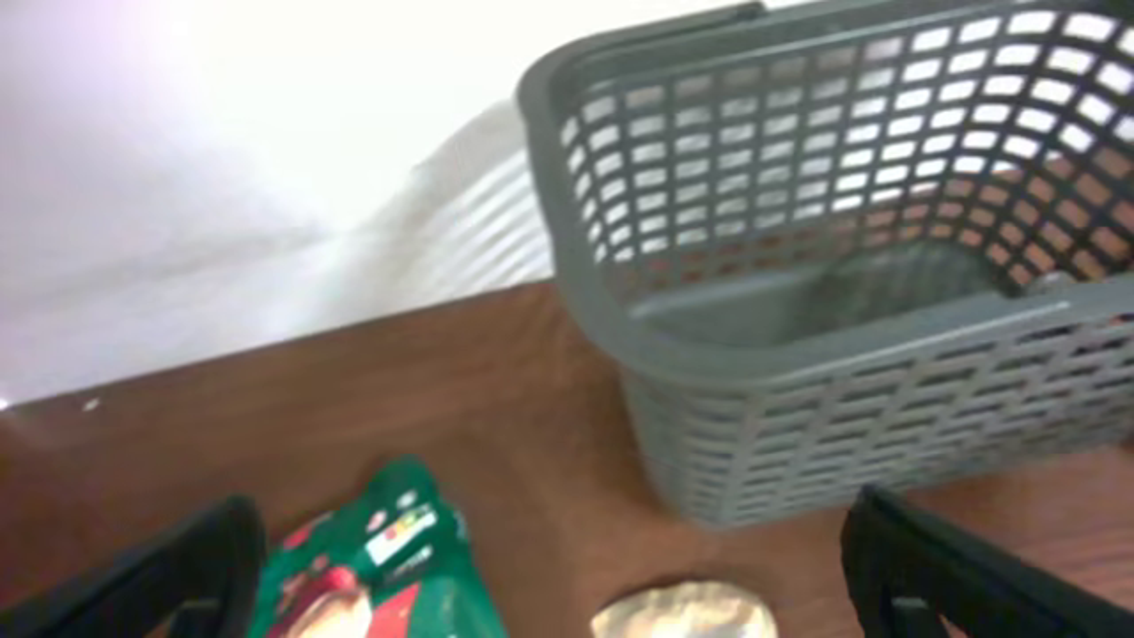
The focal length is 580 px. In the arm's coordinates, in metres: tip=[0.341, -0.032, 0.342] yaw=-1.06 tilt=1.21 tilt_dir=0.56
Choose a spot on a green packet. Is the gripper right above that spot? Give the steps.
Green packet: at (367, 576)
Where the gripper would land: below the image
Error right in the image: about -0.172 m
Error up in the image: about 0.093 m
Image right, in the arm's axes = (cos(yaw), sin(yaw)) = (cos(-1.06), sin(-1.06)) = (0.489, -0.872)
Image up, in the arm's axes = (-sin(yaw), cos(yaw)) = (0.872, 0.489)
Move = error right * image right + error up * image up = -0.172 * (0.489, -0.872) + 0.093 * (0.872, 0.489) = (-0.003, 0.195) m
New position = tip + move = (0.341, -0.032) + (-0.003, 0.195) = (0.338, 0.163) m
Length of the move = sqrt((-0.003)^2 + 0.195^2) = 0.195 m
Lined up (within 0.02 m)? 0.195 >= 0.02, so no
